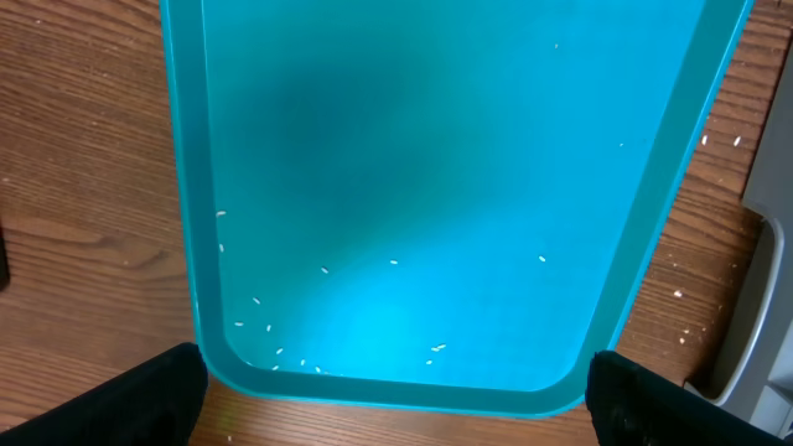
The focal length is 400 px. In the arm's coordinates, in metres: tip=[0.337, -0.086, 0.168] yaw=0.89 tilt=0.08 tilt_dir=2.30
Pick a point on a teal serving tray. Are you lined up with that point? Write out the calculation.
Teal serving tray: pixel (436, 146)
Going straight down, the gripper lands at: (393, 176)
Offset right in the image: about 0.027 m
Offset up in the image: about 0.019 m
Image right, in the arm's axes = (cos(yaw), sin(yaw)) = (cos(0.89), sin(0.89)) = (0.629, 0.777)
Image up, in the arm's axes = (-sin(yaw), cos(yaw)) = (-0.777, 0.629)
Move = offset right * image right + offset up * image up = 0.027 * (0.629, 0.777) + 0.019 * (-0.777, 0.629) = (0.002, 0.033) m
New position = tip + move = (0.337, -0.086) + (0.002, 0.033) = (0.339, -0.053) m
Length of the move = sqrt(0.002^2 + 0.033^2) = 0.033 m
Lined up (within 0.02 m)? 0.033 >= 0.02, so no
